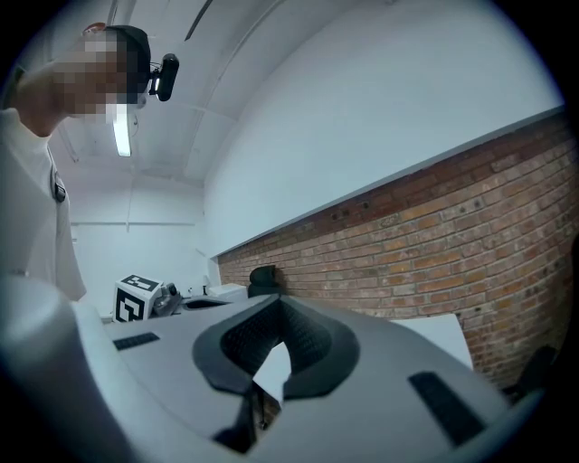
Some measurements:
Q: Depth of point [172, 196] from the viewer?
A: Approx. 2152 millimetres
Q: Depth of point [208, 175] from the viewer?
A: Approx. 2375 millimetres
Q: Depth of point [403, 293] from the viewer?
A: Approx. 509 millimetres
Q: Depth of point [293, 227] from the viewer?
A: Approx. 1027 millimetres
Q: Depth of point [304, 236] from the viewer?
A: Approx. 958 millimetres
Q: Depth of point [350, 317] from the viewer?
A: Approx. 69 millimetres
